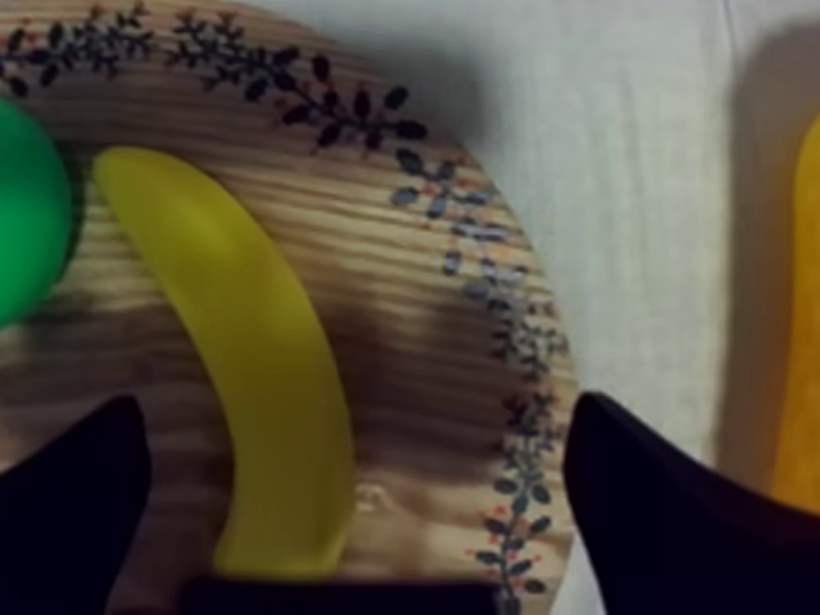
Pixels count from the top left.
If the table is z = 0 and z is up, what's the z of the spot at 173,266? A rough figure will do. 0.03 m.
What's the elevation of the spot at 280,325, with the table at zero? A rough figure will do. 0.03 m.
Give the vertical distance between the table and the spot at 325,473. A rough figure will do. 0.03 m.
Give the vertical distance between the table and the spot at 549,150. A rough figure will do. 0.00 m.
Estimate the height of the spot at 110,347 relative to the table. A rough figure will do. 0.00 m.
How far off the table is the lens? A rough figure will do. 0.19 m.
